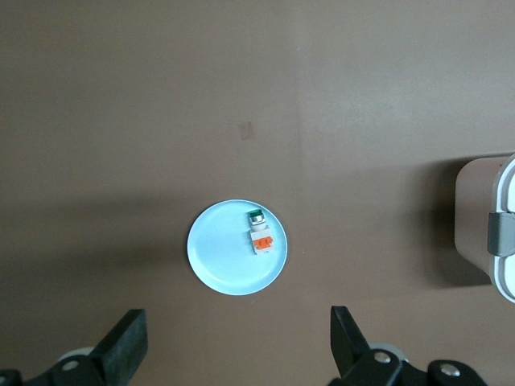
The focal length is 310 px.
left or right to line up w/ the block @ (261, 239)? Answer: right
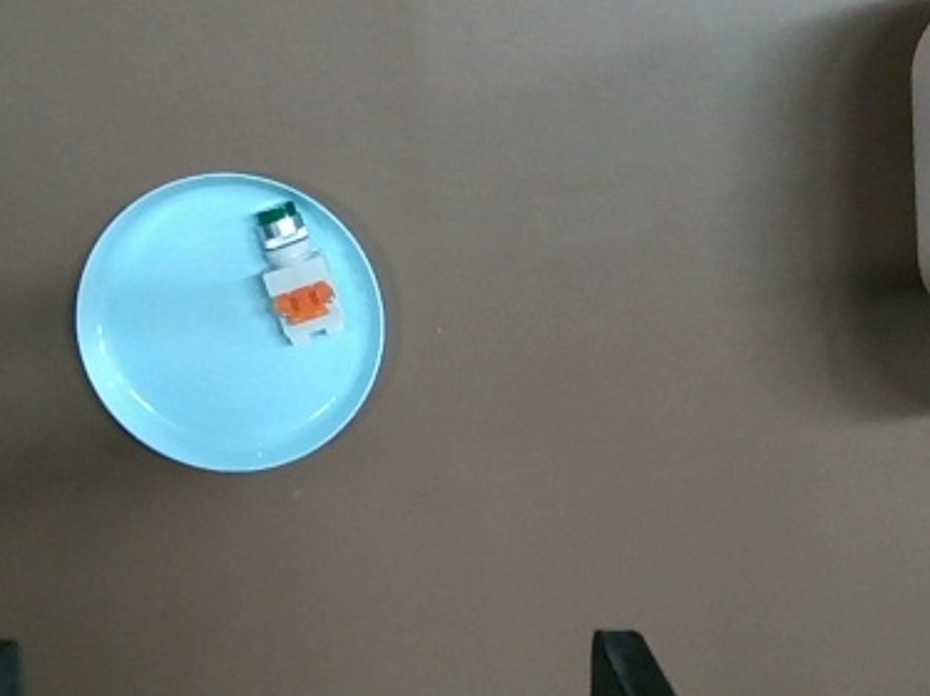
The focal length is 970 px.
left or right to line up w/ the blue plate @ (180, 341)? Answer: left
